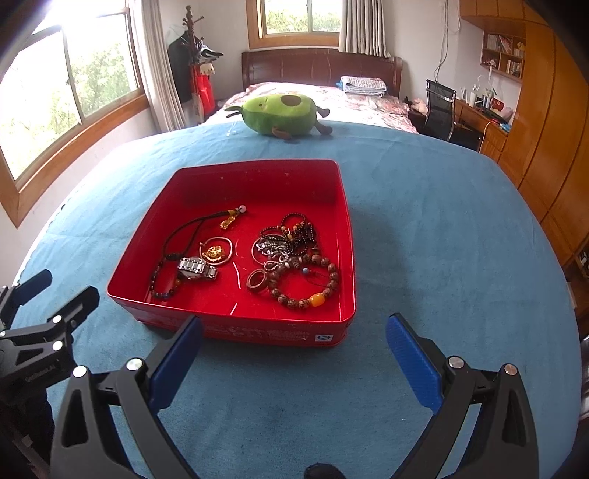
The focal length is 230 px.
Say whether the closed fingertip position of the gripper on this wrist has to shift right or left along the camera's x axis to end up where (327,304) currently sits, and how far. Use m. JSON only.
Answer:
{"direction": "right", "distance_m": 0.034}

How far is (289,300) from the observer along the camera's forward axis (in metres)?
0.231

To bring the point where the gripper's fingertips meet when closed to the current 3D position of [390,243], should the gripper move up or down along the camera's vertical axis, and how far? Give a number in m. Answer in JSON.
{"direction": "up", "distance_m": 0.047}

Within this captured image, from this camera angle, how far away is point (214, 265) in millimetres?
271

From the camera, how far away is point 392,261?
0.873 feet

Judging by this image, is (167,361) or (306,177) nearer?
(167,361)

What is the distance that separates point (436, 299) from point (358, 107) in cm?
196.7

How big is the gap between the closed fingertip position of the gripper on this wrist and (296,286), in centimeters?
12.0

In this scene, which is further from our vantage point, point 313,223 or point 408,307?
point 313,223

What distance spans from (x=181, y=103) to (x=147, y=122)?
0.437 metres

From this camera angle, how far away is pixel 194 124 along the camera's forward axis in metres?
1.916

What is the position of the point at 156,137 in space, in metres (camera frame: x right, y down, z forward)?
(-0.499, -0.412, 0.631)

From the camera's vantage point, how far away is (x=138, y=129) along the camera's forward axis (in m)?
1.335

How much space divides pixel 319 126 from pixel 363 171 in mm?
192

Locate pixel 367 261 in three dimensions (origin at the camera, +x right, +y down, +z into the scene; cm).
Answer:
(9.0, 1.2, 26.8)

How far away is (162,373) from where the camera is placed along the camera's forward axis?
0.063 metres

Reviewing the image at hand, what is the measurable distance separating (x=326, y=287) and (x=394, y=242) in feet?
0.388

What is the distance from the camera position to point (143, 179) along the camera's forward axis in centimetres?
43.2

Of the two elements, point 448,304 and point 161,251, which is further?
point 161,251

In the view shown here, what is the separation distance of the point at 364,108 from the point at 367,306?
1.985 meters

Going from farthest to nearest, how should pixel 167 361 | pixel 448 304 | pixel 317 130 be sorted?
pixel 317 130 → pixel 448 304 → pixel 167 361

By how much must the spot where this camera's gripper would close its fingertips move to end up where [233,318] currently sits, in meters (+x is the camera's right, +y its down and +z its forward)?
(-0.047, 0.013, 0.032)

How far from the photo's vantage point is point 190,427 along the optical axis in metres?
0.154

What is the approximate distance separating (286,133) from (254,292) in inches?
15.07

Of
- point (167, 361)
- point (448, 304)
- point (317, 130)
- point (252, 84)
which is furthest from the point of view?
point (252, 84)

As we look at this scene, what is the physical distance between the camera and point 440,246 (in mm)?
277

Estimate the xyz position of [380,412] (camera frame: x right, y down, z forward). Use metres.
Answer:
(0.081, 0.151, 0.162)
